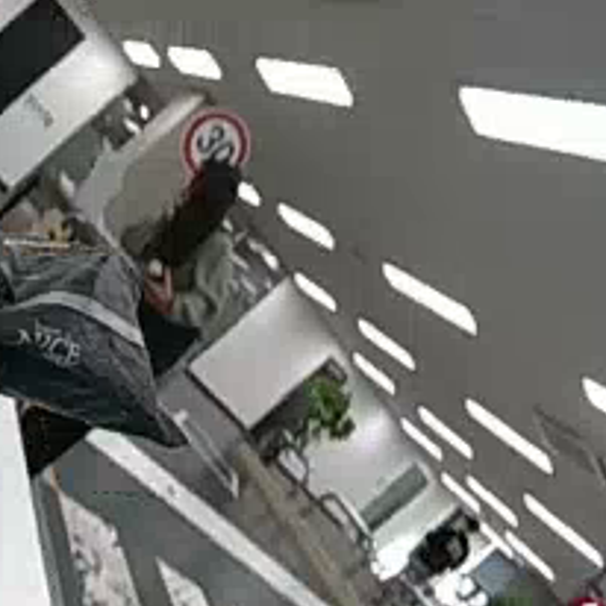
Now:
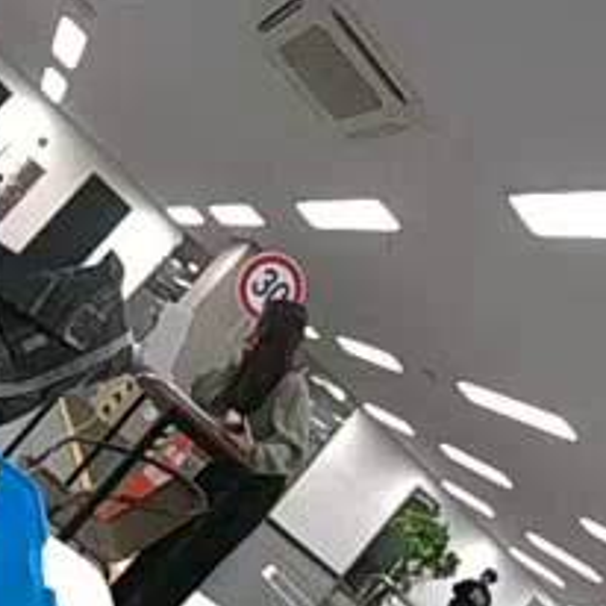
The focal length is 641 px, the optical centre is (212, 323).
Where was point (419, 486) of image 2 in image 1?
[332, 357]
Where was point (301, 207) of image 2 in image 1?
[260, 65]
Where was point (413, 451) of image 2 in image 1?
[332, 324]
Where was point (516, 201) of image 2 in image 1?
[465, 94]
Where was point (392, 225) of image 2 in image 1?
[346, 99]
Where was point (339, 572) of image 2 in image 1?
[247, 424]
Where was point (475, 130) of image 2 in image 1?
[441, 13]
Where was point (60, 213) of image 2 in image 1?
[6, 29]
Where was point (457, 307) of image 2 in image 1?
[394, 192]
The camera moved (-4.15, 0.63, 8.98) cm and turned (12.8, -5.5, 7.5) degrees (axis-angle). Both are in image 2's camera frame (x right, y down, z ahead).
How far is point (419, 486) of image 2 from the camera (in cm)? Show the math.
In image 1: (332, 357)
Lens distortion: small
Without the rotation = (332, 357) rotated by (-12.8, 5.5, -7.5) degrees = (416, 486)
Shift in x = 416 − 419 = -3 px, too small to triangulate
Estimated depth ≈ 817.0 cm
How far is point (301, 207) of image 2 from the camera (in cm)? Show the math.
In image 1: (260, 65)
Lens distortion: small
Without the rotation = (260, 65) rotated by (-12.8, 5.5, -7.5) degrees = (294, 211)
Shift in x = 294 − 301 = -7 px, too small to triangulate
Estimated depth ≈ 513.2 cm
